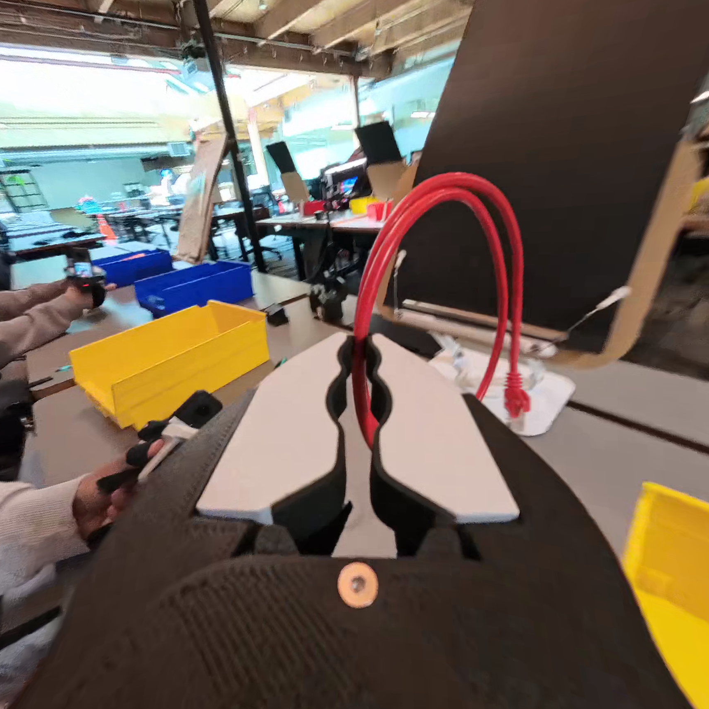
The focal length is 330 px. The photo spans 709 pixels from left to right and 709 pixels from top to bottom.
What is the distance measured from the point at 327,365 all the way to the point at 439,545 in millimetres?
63

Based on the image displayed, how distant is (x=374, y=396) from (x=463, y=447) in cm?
3.2

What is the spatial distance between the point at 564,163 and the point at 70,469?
749 millimetres

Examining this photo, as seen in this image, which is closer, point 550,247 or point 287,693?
point 287,693

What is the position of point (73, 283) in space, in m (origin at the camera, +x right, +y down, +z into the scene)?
(-0.853, -0.213, 1.022)

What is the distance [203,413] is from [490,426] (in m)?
0.450

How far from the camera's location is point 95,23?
4.566 metres

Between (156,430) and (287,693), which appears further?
(156,430)

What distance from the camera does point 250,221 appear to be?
5.664ft

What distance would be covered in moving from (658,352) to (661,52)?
208.3 centimetres

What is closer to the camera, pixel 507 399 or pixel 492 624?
pixel 492 624

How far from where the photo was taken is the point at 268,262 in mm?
4905

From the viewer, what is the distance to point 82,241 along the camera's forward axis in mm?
3393

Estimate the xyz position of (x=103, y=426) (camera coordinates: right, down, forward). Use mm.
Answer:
(-424, 122, 566)

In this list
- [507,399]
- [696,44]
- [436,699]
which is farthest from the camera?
[696,44]

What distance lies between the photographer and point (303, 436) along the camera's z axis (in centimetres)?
8.1

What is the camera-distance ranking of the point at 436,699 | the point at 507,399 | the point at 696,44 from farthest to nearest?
the point at 696,44 > the point at 507,399 > the point at 436,699

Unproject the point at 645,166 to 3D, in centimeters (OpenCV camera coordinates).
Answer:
(27.5, -17.7, 30.9)

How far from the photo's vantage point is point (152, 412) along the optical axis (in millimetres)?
539

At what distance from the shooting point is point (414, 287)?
1.571 feet

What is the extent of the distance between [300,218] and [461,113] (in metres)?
2.790

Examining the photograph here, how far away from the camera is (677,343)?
1.874 meters

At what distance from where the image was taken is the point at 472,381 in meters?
0.537
